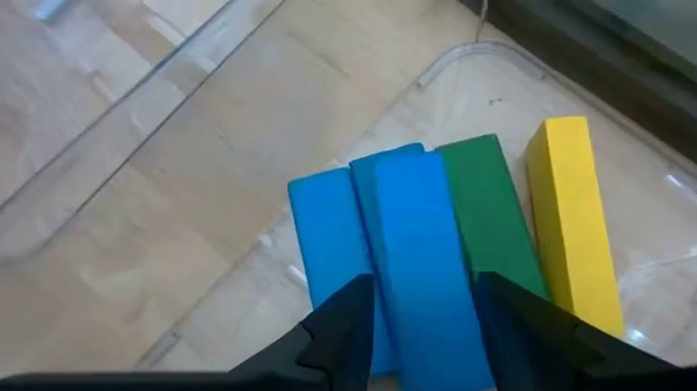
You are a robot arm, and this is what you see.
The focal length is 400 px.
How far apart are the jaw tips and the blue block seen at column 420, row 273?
1.8 cm
